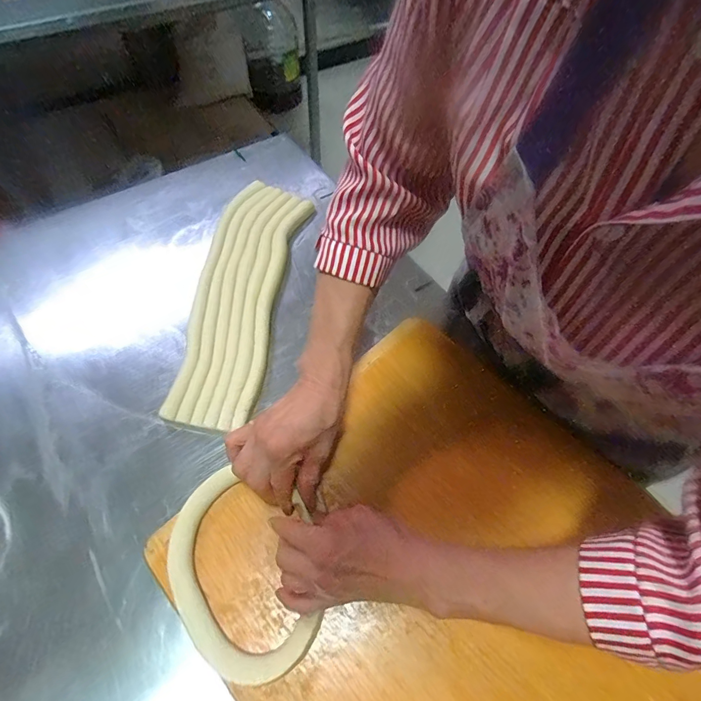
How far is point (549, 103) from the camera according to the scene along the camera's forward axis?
207 millimetres

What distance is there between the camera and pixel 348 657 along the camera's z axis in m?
0.348

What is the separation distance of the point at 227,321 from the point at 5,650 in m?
0.366

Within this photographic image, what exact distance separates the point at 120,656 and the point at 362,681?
20.9cm

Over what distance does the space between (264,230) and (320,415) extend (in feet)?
1.112

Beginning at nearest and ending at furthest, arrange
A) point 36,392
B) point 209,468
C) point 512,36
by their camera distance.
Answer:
point 512,36 → point 209,468 → point 36,392

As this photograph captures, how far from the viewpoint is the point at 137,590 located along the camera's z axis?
37.0 cm

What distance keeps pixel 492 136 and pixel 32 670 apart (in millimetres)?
546

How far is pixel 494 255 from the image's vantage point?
27.8 cm

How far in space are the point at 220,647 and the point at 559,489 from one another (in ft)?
1.157

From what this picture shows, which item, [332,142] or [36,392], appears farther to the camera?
[332,142]

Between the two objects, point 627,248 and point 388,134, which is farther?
point 388,134

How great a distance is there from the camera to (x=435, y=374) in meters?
0.491

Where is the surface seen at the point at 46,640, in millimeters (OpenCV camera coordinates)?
(-267, 254, 350)

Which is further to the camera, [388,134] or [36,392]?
[36,392]

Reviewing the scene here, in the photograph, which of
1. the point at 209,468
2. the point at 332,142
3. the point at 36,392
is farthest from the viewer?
the point at 332,142

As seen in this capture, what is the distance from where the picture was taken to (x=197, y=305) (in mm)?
514

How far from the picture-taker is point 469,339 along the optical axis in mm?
508

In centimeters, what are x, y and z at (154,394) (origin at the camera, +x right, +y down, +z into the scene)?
(-22.9, 5.2, 46.7)

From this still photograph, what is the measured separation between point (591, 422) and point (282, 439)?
31.1cm

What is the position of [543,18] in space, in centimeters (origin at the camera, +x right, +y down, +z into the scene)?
(9.5, -16.3, 19.6)

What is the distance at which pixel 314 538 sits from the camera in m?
0.318

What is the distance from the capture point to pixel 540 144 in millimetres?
217
